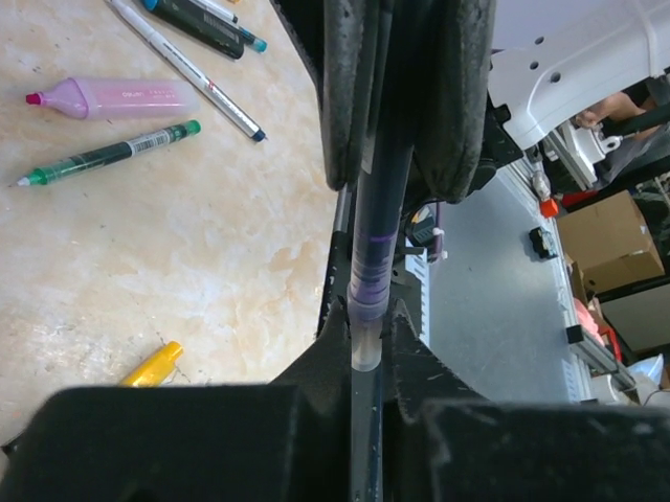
The true length of the pink highlighter at pixel x=88, y=98, not its pixel size, is 103 millimeters.
The breadth of the pink highlighter at pixel x=88, y=98 is about 23 millimeters.
The pink highlighter at pixel x=88, y=98 sits 245 millimeters from the camera.
